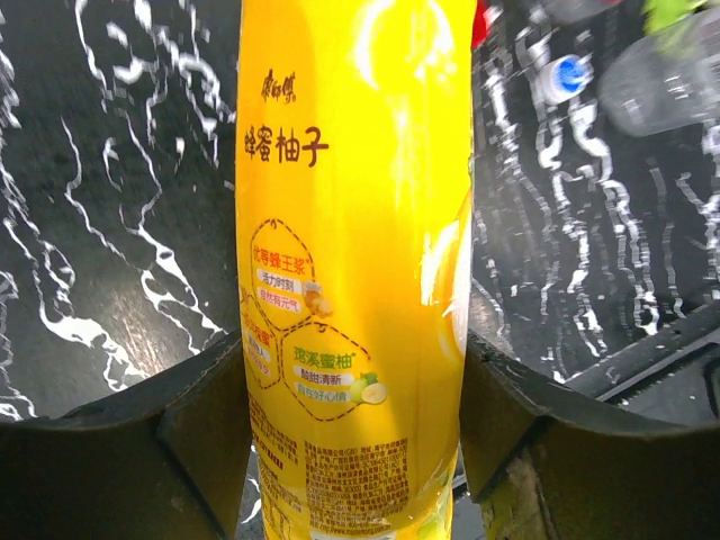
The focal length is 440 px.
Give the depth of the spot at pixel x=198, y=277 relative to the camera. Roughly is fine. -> Somewhere near 27 cm.
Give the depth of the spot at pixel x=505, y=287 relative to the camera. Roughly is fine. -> Somewhere near 34 cm.
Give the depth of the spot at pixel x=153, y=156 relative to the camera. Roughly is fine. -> Somewhere near 26 cm.
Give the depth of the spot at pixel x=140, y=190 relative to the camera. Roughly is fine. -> Somewhere near 26 cm.
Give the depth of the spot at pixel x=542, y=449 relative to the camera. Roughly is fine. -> Somewhere near 7 cm.
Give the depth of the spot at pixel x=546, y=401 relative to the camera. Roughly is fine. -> Somewhere near 8 cm.
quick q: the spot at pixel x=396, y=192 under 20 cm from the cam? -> Yes
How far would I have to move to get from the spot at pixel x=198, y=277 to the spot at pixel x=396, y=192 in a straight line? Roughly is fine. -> Straight line: 21 cm.
